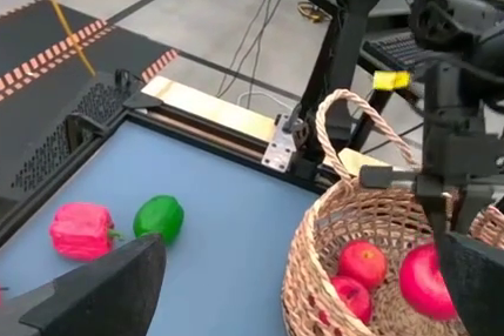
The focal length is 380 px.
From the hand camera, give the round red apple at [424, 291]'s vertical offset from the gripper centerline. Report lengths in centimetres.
down 18.6 cm
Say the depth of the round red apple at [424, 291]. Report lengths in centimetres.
39.4 cm
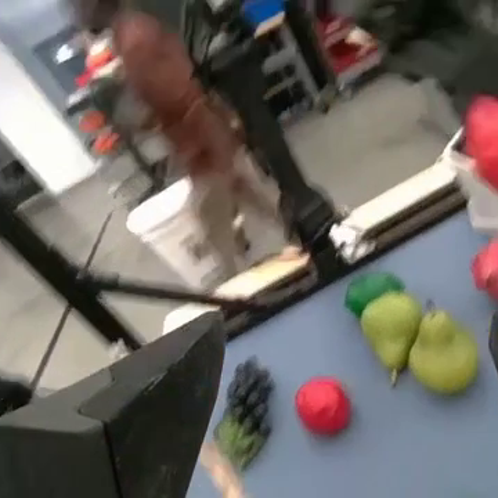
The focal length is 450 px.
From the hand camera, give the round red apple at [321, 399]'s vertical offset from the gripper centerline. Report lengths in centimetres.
down 28.7 cm
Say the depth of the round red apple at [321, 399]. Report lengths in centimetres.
51.9 cm
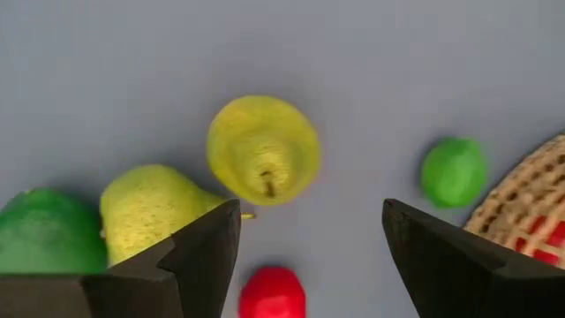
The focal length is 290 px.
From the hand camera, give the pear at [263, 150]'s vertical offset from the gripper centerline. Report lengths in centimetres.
up 1.0 cm
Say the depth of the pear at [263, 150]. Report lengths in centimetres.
14.9 cm
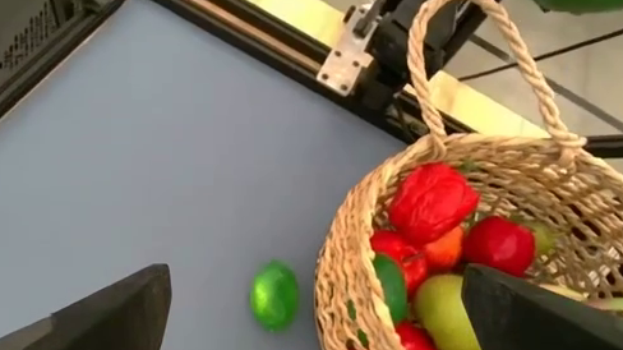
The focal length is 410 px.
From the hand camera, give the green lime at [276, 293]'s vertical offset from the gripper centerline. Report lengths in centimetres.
down 15.6 cm
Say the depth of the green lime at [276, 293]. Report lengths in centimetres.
40.8 cm
